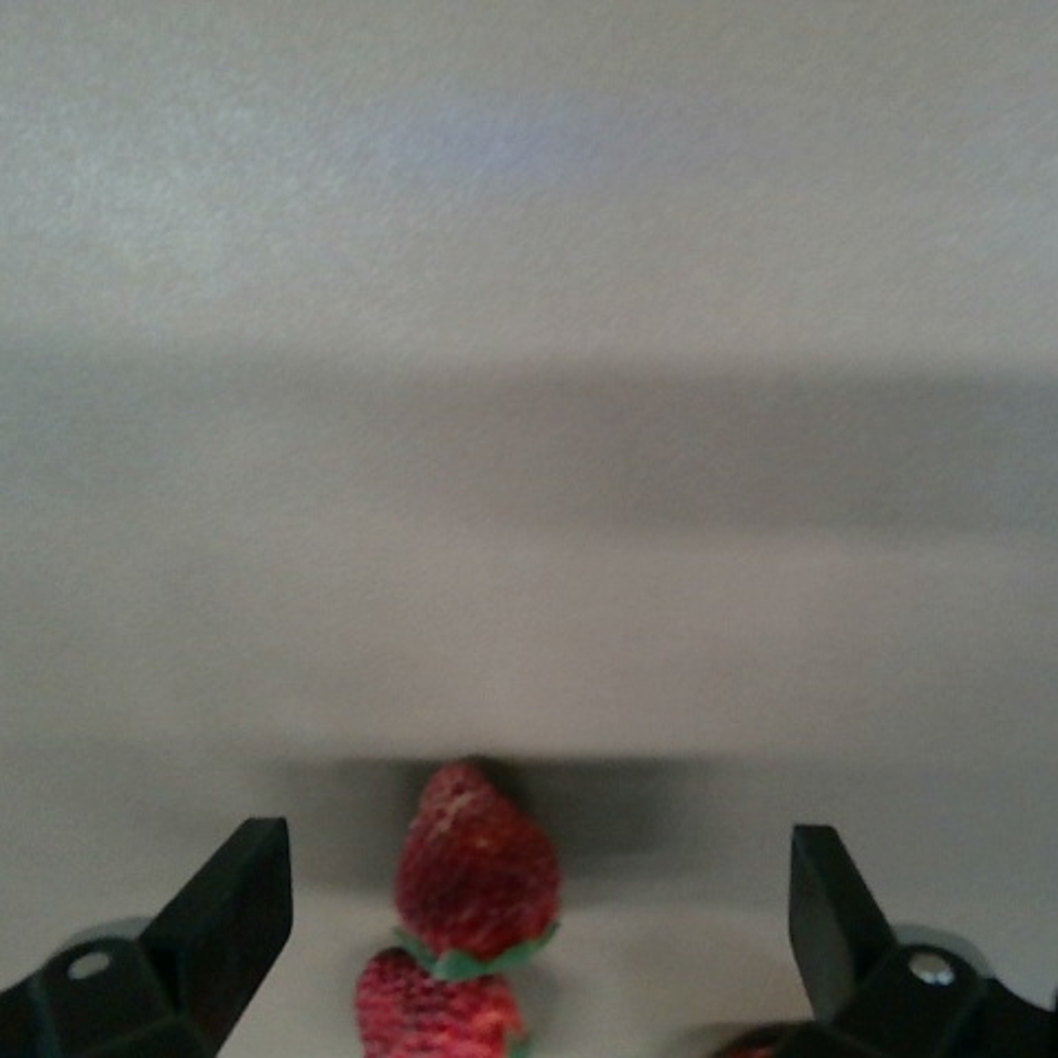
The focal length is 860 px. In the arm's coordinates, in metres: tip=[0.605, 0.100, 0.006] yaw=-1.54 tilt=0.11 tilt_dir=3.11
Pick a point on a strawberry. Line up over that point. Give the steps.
Strawberry: pixel (411, 1015)
Spot straight below the gripper: (548, 842)
Error right in the picture ~ -0.028 m
Error up in the picture ~ -0.034 m
Picture right, in the arm's axes = (cos(yaw), sin(yaw)) = (cos(-1.54), sin(-1.54)) = (0.031, -1.000)
Picture up, in the arm's axes = (-sin(yaw), cos(yaw)) = (1.000, 0.031)
Move = error right * picture right + error up * picture up = -0.028 * (0.031, -1.000) + (-0.034) * (1.000, 0.031) = (-0.035, 0.027) m
New position = tip + move = (0.605, 0.100) + (-0.035, 0.027) = (0.570, 0.127) m
Distance to move = sqrt((-0.035)**2 + 0.027**2) = 0.044 m
Lined up before moving (within 0.02 m)? 0.044 >= 0.02, so no
